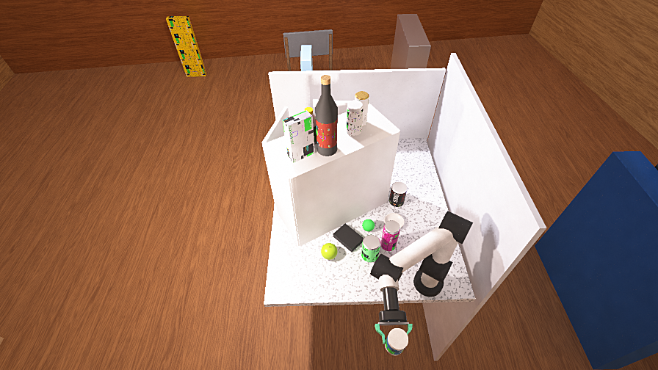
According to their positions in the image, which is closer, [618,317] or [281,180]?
[281,180]

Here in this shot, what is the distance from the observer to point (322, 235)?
157.0 centimetres

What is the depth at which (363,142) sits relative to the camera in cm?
131.4

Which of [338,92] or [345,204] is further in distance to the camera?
[338,92]

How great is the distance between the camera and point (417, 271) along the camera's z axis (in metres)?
1.414

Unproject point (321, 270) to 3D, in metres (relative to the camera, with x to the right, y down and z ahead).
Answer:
(-0.032, 0.360, 1.456)

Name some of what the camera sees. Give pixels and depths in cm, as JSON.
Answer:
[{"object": "box", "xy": [299, 136], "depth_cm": 117.5}, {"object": "can", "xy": [370, 248], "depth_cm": 139.7}, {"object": "jar", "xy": [390, 236], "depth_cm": 141.7}]

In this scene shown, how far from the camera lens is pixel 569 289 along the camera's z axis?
214.5 centimetres

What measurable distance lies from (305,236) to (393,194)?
45.4 centimetres

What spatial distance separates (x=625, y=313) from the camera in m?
1.744

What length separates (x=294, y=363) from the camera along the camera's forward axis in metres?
2.009

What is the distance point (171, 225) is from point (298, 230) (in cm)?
163.4

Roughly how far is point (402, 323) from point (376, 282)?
0.290 m

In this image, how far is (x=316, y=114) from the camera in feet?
3.756

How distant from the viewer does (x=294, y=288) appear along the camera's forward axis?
4.605 ft

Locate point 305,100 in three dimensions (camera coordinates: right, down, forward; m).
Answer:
(-0.123, -0.438, 1.785)

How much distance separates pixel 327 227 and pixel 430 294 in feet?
1.670
